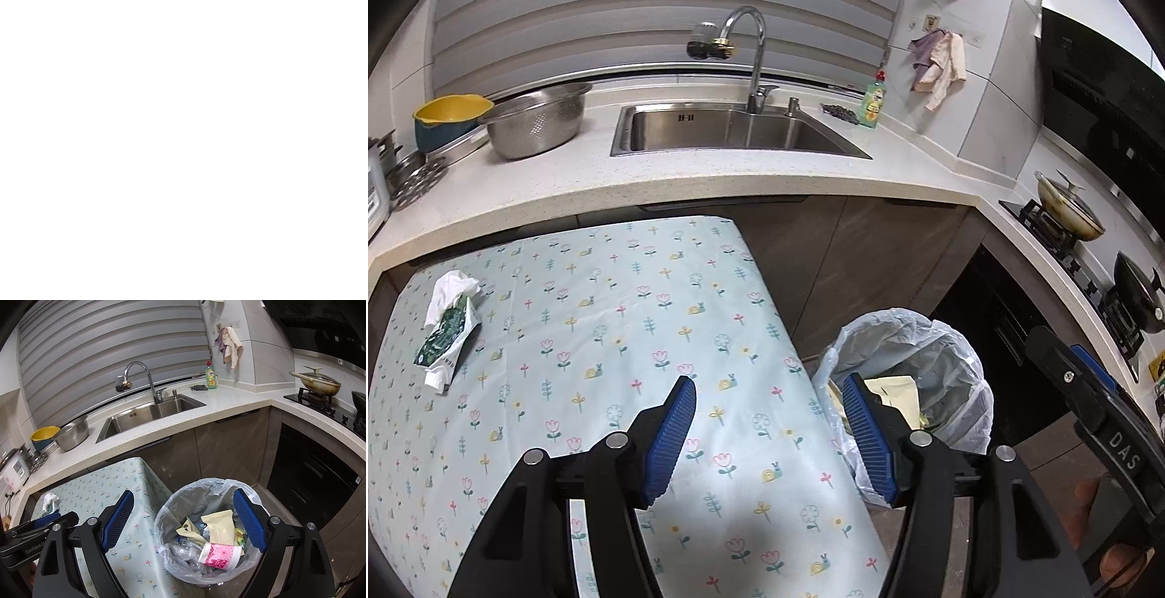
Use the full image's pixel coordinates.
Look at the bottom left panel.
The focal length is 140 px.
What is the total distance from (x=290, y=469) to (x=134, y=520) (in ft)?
2.918

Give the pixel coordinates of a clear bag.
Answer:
(207, 570)

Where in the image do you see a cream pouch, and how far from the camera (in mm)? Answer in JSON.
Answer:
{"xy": [220, 525], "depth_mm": 330}

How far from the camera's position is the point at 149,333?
0.751 metres

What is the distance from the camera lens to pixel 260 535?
2.49 inches

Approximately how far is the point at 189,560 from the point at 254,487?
3.332 ft

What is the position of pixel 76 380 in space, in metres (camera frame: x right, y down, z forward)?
(-0.807, -0.551, 0.727)

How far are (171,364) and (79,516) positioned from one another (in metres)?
1.118

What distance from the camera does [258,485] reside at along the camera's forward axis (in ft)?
3.568

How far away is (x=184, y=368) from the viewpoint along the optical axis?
100.2 cm

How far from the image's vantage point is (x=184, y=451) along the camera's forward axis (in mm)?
647

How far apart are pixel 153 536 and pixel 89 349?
3.897 ft

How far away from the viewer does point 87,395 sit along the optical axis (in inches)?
32.54

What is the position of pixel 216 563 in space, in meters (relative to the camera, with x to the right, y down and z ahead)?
(0.071, 0.240, 0.240)

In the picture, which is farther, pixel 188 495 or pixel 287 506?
pixel 287 506

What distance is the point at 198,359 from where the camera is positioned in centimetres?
99.1

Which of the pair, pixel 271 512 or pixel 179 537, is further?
pixel 271 512

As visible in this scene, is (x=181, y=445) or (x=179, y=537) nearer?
(x=179, y=537)

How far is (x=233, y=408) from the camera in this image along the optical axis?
0.605 metres
